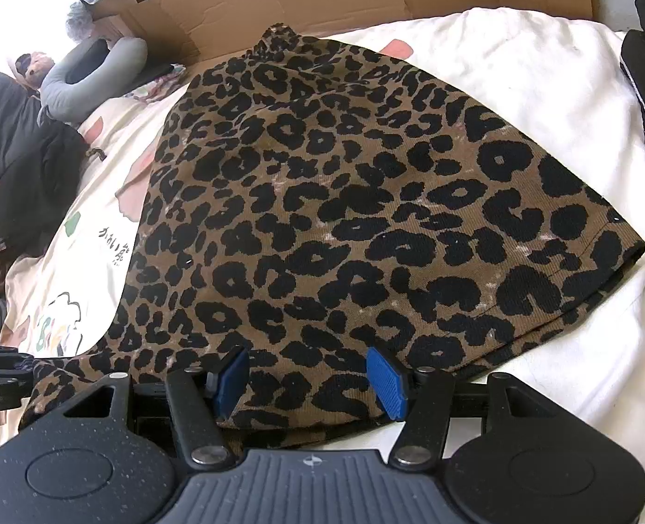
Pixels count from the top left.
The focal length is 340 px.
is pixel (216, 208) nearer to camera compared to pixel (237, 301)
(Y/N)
N
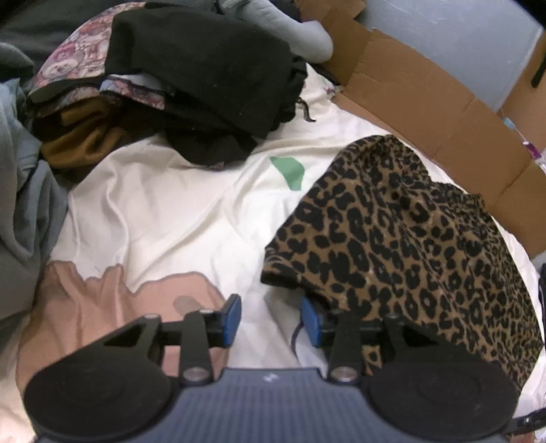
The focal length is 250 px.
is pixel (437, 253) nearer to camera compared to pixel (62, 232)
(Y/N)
N
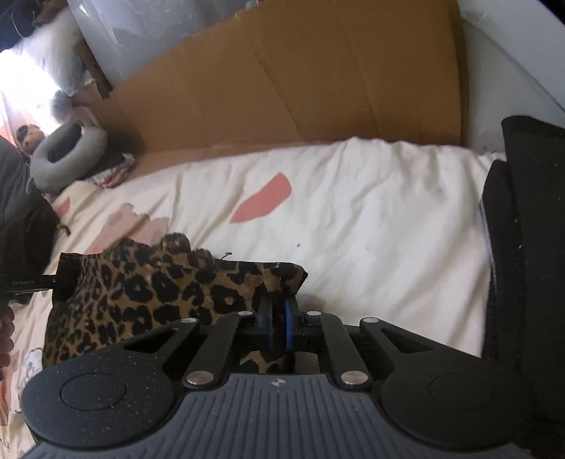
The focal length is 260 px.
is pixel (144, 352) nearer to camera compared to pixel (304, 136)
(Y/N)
Y
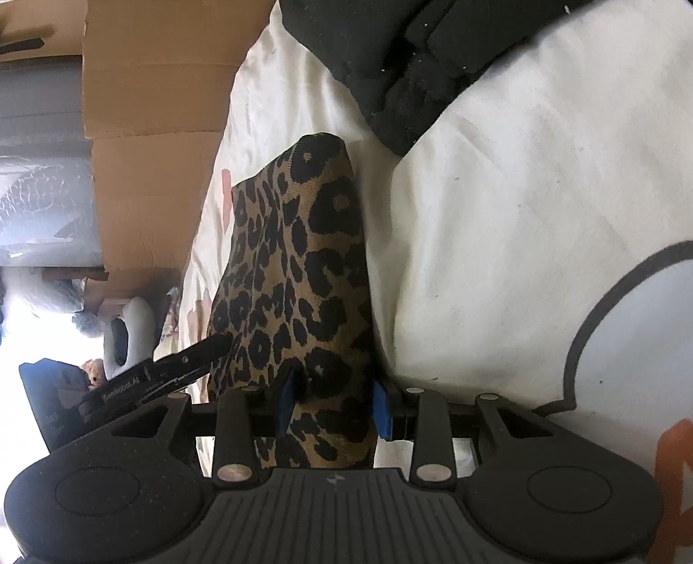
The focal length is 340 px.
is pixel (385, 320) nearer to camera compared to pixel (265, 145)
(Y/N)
Y
